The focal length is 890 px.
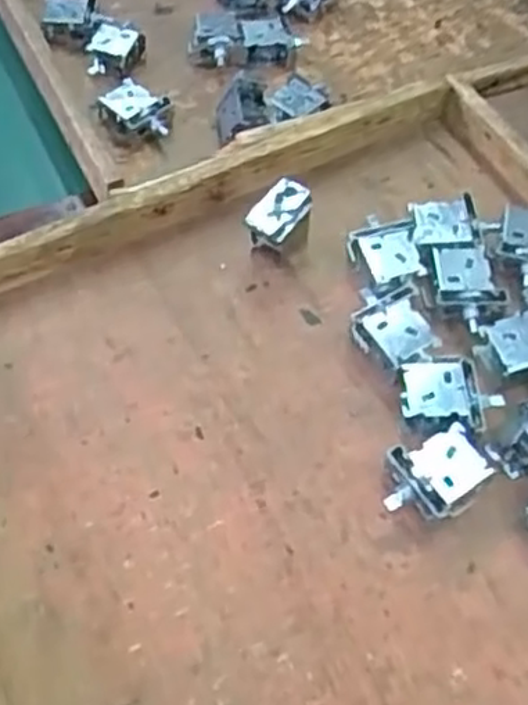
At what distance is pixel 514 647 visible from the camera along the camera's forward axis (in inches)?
16.74

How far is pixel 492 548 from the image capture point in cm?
44.6

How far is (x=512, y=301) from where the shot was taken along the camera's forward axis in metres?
0.489

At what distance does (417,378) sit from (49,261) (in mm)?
222

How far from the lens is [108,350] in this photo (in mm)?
505

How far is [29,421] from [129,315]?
83 mm

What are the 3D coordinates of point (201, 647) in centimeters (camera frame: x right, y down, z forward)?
(-2.9, 13.4, 42.7)

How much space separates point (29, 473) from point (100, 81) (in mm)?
305

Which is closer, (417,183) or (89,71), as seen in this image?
(417,183)

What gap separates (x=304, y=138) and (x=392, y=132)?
6.2 cm

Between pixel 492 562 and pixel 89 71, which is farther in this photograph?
pixel 89 71

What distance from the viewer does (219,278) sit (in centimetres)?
52.8

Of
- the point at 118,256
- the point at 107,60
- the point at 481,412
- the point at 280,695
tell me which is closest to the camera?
the point at 280,695

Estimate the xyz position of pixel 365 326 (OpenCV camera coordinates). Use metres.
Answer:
(0.054, -0.014, 0.482)

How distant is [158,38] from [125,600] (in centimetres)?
40.8

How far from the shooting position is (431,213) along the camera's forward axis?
1.679 ft

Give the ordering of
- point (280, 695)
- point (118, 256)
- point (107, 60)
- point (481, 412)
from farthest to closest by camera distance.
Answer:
point (107, 60)
point (118, 256)
point (481, 412)
point (280, 695)

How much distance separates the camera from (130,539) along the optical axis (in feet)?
1.475

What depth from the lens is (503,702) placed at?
413 millimetres

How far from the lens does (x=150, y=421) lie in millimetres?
480

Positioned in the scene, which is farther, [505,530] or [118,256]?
[118,256]

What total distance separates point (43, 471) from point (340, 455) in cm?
15.3

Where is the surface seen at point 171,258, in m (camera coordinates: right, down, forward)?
(-0.056, -0.057, 0.538)
